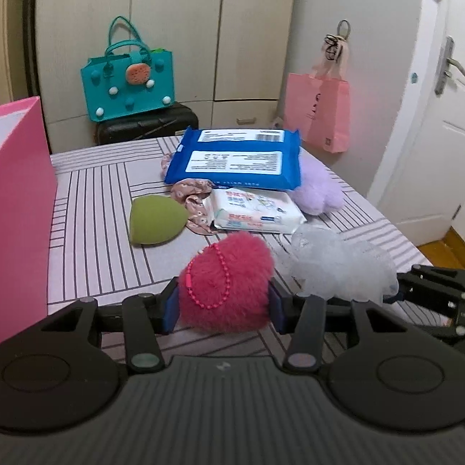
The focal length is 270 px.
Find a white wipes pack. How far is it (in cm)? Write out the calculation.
Location: (255, 213)
Edge pixels: (205, 207), (302, 214)
Apparent size = sqrt((302 - 205)^2 + (214 - 207)^2) = 97 px
Actual size: about 9.0 cm
Distance = focal length * actual size / apparent size = 270 * 9.0 / 97 = 25.1 cm
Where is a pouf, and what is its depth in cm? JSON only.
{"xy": [337, 265], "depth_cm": 15.5}
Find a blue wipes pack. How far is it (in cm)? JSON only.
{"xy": [237, 161], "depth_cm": 25.2}
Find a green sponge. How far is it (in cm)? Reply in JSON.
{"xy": [156, 222], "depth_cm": 20.4}
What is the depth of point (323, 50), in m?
0.789
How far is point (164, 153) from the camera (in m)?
0.352
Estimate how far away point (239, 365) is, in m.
0.056
